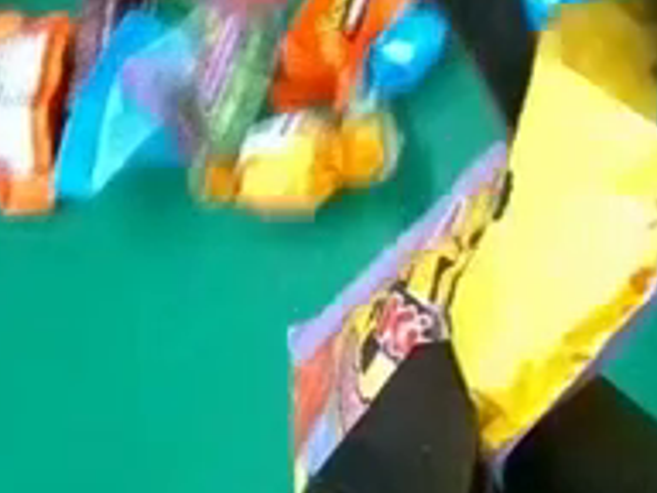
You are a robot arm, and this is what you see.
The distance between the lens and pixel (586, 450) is 82 mm.
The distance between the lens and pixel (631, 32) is 113 mm.
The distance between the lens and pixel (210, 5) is 352 mm.
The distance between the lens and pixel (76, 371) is 349 mm.
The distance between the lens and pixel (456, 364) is 100 mm.
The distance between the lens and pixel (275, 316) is 329 mm.
